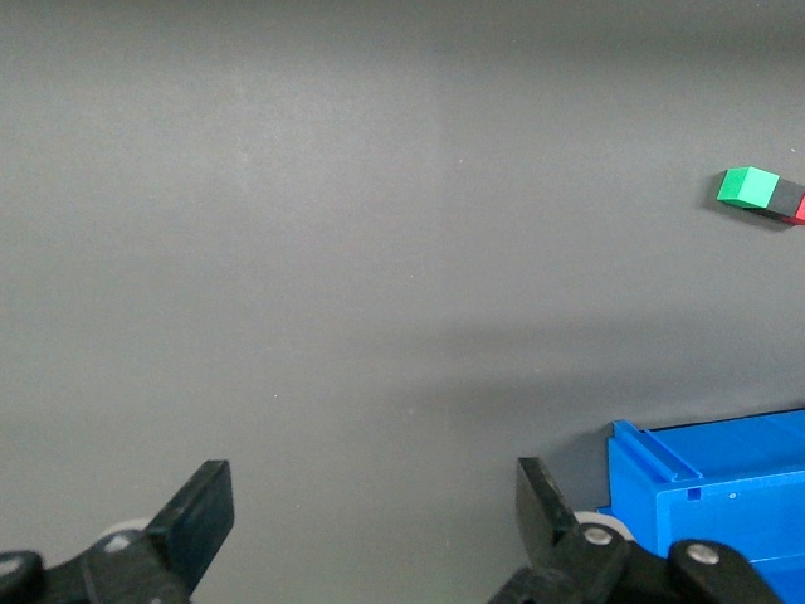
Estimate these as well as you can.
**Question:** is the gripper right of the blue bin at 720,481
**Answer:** nope

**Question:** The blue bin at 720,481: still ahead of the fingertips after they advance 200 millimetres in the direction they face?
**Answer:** yep

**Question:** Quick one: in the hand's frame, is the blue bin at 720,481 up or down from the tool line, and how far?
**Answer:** down by 124 millimetres

